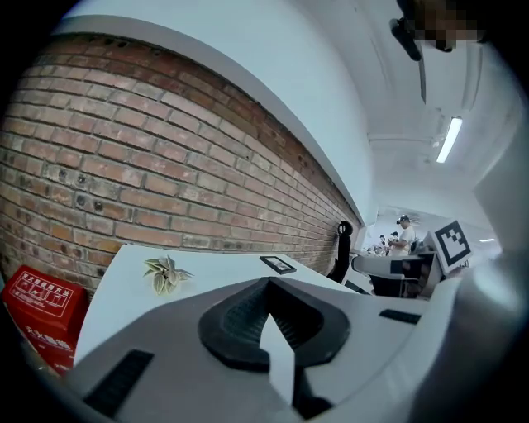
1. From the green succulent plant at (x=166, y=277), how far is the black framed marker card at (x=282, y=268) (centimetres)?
Approx. 45.0cm
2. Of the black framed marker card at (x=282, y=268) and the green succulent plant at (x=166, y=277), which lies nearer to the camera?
The green succulent plant
